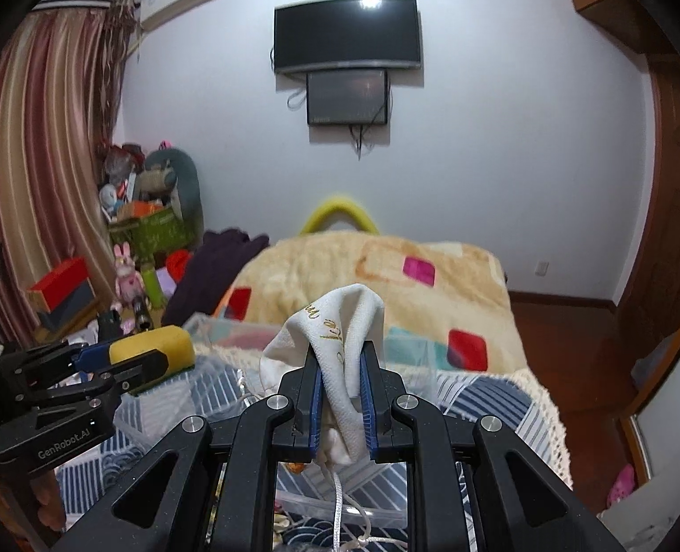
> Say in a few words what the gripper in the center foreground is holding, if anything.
A white cloth pouch
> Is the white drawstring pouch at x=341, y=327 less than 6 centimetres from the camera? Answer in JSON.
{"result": false}
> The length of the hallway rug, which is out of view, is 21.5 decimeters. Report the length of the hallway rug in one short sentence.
The hallway rug is 21.5 decimeters long.
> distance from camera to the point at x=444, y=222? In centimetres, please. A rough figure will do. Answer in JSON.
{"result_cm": 141}
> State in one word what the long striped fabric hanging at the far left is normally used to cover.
Window
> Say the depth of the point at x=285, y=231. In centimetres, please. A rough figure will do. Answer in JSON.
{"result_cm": 160}
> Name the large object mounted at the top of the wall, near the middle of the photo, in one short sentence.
It is a flat-screen television.
